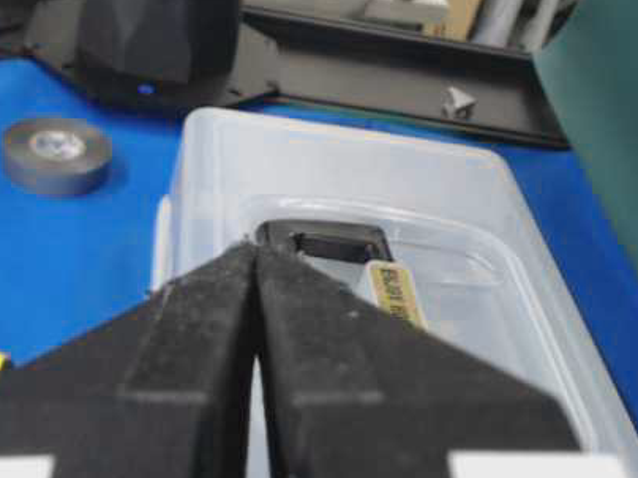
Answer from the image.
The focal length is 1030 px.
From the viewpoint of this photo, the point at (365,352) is 11 centimeters away.
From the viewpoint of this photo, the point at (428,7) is 116 centimeters away.
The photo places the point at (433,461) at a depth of 9 centimeters.
